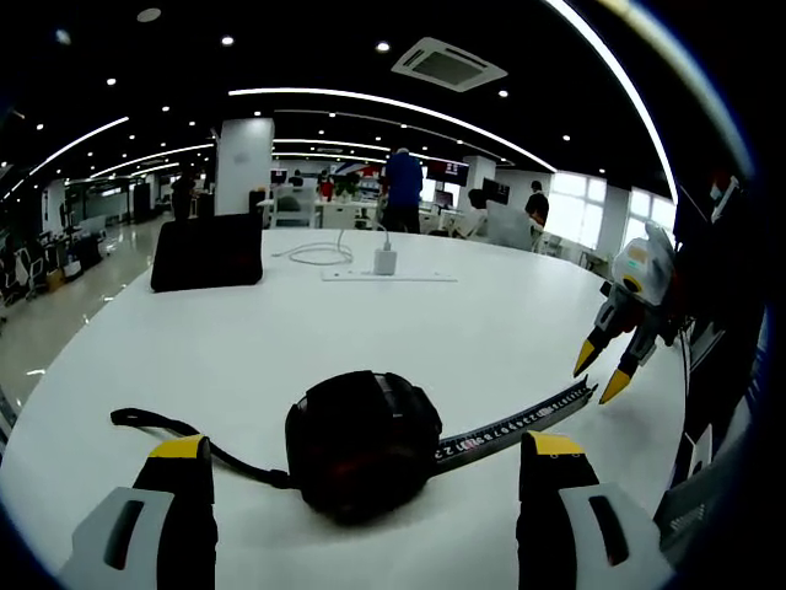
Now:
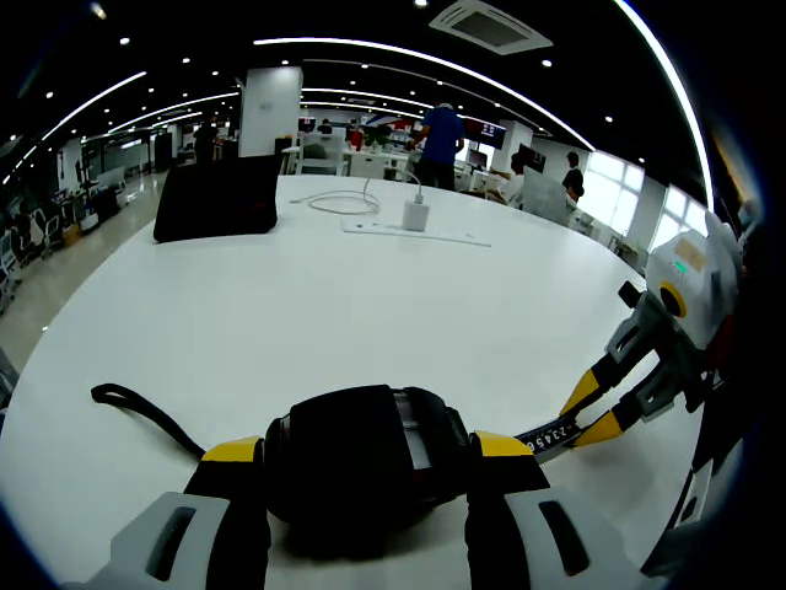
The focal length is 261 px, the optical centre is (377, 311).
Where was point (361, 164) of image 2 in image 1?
[333, 214]
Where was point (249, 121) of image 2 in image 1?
[224, 173]
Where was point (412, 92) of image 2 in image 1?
[377, 138]
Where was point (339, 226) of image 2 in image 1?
[319, 276]
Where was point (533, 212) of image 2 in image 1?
[500, 243]
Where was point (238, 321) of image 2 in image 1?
[241, 359]
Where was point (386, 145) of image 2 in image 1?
[355, 193]
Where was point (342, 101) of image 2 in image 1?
[311, 151]
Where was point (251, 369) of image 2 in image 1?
[257, 397]
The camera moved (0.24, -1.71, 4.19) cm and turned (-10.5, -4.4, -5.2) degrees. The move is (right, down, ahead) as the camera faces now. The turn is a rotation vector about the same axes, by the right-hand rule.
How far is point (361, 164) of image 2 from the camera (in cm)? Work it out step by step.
In image 1: (333, 214)
Lens distortion: too large to triangulate
Depth by eye ~ 285.7 cm
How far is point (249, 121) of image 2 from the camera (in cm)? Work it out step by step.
In image 1: (224, 173)
Lens distortion: too large to triangulate
Depth by eye ~ 373.2 cm
